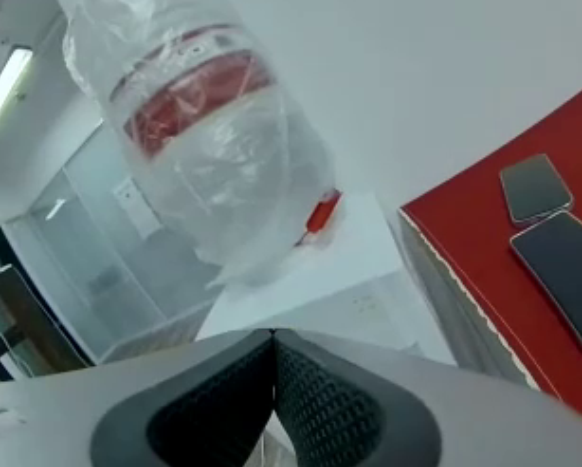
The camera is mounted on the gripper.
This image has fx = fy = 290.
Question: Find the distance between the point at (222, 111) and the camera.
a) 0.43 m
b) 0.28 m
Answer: b) 0.28 m

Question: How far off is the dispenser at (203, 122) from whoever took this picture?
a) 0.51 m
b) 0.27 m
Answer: b) 0.27 m

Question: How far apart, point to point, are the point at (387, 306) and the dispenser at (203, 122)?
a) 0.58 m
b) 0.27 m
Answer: b) 0.27 m

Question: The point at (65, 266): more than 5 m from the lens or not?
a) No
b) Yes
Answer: a) No

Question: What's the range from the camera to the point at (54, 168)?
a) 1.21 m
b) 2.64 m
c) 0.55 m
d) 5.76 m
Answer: b) 2.64 m

